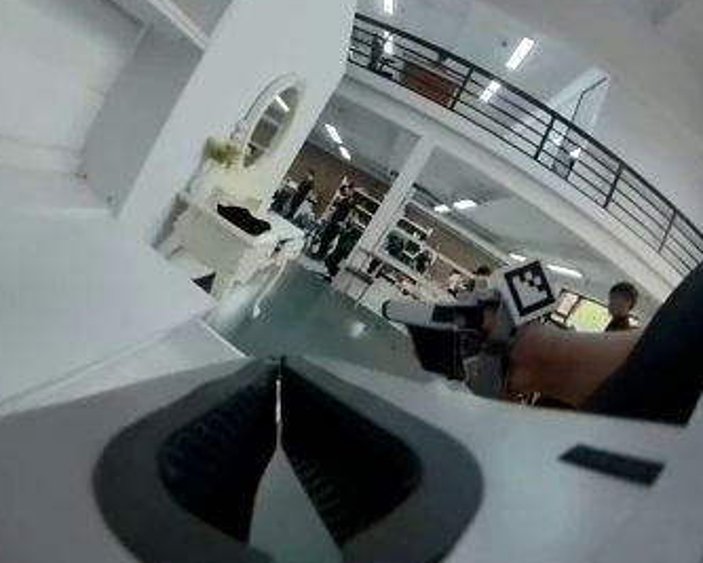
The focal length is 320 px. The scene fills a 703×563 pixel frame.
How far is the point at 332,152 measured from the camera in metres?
5.79

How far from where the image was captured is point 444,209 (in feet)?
20.04

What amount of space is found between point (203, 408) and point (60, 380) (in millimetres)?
387

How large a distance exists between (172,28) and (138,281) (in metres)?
0.58

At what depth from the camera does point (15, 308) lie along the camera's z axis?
293 mm

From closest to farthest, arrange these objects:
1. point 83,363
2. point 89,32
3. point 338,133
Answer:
point 83,363, point 89,32, point 338,133

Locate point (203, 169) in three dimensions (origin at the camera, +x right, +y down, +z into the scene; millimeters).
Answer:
(-669, -502, 1285)

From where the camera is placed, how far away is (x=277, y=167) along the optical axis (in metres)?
2.13

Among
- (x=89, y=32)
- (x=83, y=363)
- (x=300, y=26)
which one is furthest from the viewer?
(x=300, y=26)

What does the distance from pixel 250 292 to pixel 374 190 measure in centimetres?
421.4

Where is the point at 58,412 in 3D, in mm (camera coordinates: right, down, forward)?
(-69, 38, 59)

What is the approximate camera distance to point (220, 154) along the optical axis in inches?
49.65

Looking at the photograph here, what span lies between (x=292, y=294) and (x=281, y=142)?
1900mm

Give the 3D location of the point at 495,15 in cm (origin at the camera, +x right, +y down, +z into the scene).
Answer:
(249.8, -389.9, 386.4)

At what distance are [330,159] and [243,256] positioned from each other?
199.54 inches

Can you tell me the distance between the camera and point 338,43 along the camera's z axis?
1.82m

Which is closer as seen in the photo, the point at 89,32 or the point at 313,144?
the point at 89,32

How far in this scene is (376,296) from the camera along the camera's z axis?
439.8cm

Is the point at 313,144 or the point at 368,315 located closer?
the point at 368,315

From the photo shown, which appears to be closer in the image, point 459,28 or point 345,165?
point 459,28

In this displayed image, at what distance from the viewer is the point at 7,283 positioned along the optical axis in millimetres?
303

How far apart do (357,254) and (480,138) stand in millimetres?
2232

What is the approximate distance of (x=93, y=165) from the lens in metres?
0.65
